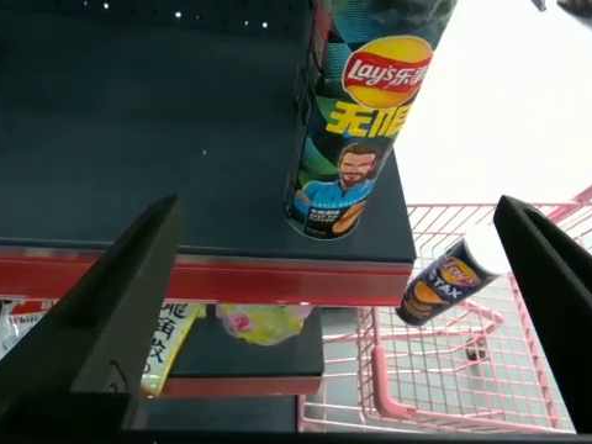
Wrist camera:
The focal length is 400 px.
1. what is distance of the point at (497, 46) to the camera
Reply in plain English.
Looks like 92.2 inches.
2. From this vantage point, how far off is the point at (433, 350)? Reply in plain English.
Its depth is about 47.8 inches.
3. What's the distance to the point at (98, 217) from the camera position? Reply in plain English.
Maybe 12.4 inches.
